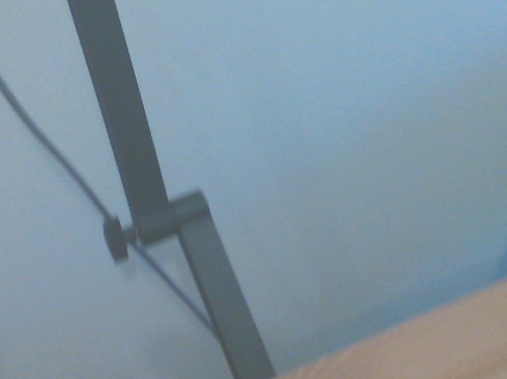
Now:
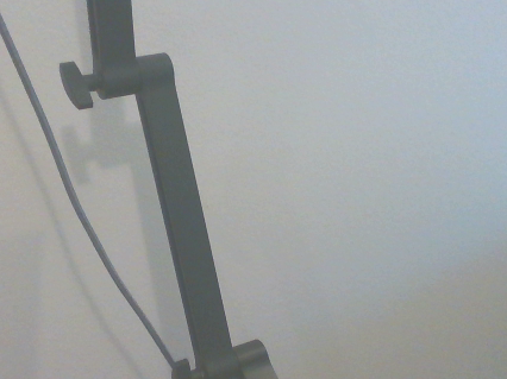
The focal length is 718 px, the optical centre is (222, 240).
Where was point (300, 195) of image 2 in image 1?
[276, 33]
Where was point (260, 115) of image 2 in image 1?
out of view
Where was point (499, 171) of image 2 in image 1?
out of view
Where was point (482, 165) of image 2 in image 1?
out of view
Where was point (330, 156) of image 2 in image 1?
out of view
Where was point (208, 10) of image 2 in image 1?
out of view
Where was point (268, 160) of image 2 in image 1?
out of view
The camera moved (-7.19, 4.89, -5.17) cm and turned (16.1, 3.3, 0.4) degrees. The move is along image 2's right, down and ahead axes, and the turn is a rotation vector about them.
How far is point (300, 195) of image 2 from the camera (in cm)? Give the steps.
In image 1: (276, 33)
Lens distortion: small
With the camera's turn undone = (276, 33) rotated by (-16.1, -3.3, -0.4) degrees = (232, 240)
Parallax in x = 232 − 300 = -68 px
Pixels from centre = 232 − 222 = 10 px
Depth = (focal length × move right − pixels from centre × move ahead) / parallax = (718 × (-7.19) − 10 × (-5.17)) / (-68) = (-5162.42 − (-51.7)) / (-68) = -5110.72 / (-68) = 75.2 cm
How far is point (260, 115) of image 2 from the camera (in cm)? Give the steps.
In image 1: out of view, so can't triangulate
Depth ≈ 71.6 cm
